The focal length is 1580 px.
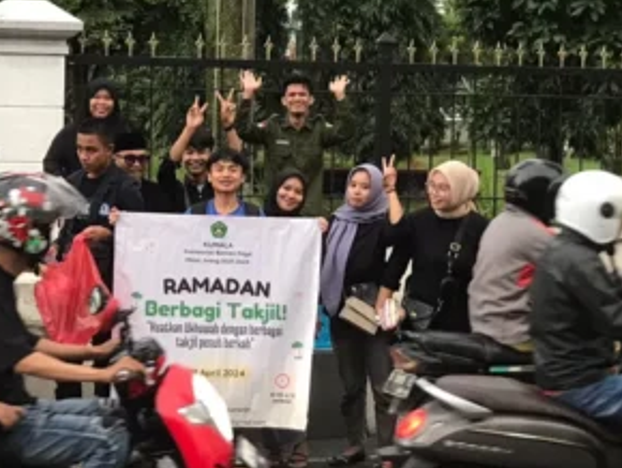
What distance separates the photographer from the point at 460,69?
1162 cm

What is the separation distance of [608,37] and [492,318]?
481 inches

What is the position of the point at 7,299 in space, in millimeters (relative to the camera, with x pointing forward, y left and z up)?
(5029, 969, -210)

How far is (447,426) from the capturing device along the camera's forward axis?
585 cm

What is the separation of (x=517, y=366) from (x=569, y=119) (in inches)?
286

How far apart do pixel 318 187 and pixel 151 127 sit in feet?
9.27

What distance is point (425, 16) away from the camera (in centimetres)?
3412

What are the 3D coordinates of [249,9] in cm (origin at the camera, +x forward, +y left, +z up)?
(1458, 56, 207)

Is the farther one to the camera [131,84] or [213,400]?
[131,84]

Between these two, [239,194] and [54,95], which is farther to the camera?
[54,95]

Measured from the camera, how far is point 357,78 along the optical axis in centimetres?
1200

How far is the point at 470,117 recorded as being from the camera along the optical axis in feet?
40.8

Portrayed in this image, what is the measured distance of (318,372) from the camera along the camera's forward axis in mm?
9106

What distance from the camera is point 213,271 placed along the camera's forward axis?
760 cm

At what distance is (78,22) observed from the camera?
34.8 ft

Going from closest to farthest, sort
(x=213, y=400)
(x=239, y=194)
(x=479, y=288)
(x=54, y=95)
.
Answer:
(x=213, y=400)
(x=479, y=288)
(x=239, y=194)
(x=54, y=95)

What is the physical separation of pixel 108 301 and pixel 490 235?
5.08 ft

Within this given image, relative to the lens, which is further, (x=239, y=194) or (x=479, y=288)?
(x=239, y=194)

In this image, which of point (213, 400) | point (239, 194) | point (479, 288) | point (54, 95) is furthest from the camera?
point (54, 95)

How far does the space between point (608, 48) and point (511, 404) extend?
12.7 m

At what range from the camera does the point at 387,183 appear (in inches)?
319

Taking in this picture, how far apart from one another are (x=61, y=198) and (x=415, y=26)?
29256 mm

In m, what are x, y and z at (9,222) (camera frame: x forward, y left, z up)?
(4.99, 0.96, 0.04)
